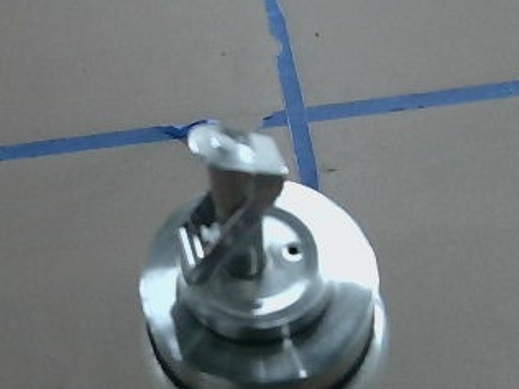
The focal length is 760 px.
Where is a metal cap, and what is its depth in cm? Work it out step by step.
Location: (260, 279)
Edge pixels: (153, 240), (372, 320)
Apparent size = sqrt((372 - 153)^2 + (320 - 240)^2) = 233 px
Real size ≈ 5.0 cm
Depth = focal length * real size / apparent size = 760 * 5.0 / 233 = 16.3 cm
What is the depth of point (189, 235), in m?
0.153
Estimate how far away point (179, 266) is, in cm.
15.9
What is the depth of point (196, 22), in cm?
44.8
